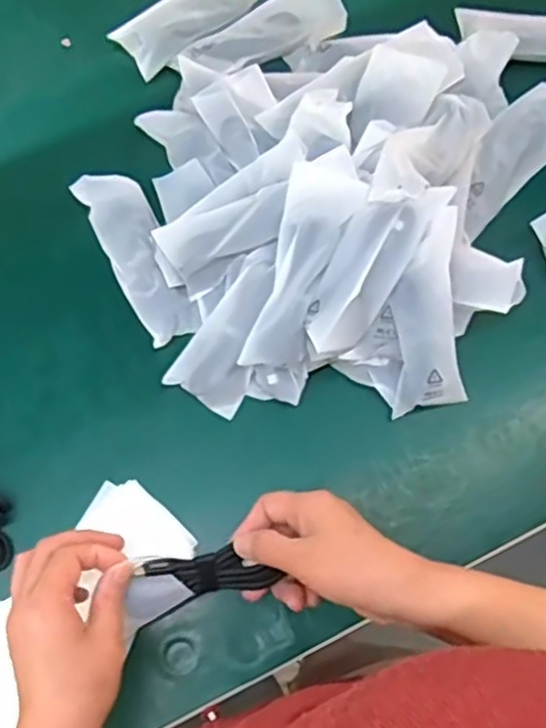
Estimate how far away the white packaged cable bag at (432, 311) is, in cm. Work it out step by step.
Opposite edges: (437, 213), (447, 403)
Physical size ≈ 14.0 cm
Size in the image = √((447 − 437)² + (403 − 213)²) = 190 px
Focal length ≈ 720 px
Distance from the camera = focal length × physical size / size in the image = 720 × 14.0 / 190 = 53.1 cm
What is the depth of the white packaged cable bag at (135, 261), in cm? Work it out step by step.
Opposite edges: (98, 175), (182, 335)
Physical size ≈ 14.7 cm
Size in the image = √((182 − 98)² + (335 − 175)²) = 181 px
Distance from the camera = focal length × physical size / size in the image = 720 × 14.7 / 181 = 58.5 cm
